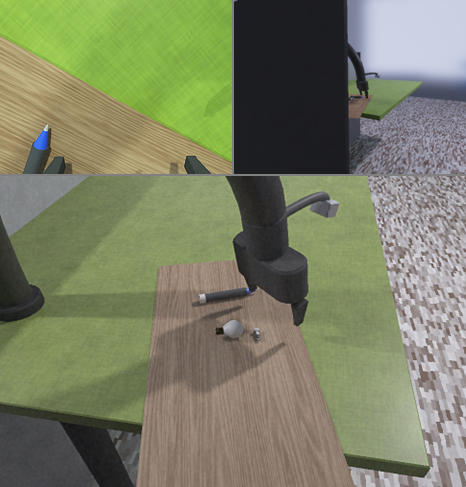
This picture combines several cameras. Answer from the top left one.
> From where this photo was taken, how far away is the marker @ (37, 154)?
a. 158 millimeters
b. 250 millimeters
a
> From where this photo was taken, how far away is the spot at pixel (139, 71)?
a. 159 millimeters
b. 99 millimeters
a
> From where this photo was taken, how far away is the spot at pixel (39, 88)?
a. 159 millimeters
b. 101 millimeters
a
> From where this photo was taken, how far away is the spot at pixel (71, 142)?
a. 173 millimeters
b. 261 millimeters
a
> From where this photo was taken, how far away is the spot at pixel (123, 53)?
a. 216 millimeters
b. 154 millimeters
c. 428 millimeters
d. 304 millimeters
b
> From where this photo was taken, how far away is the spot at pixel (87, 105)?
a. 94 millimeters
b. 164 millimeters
b
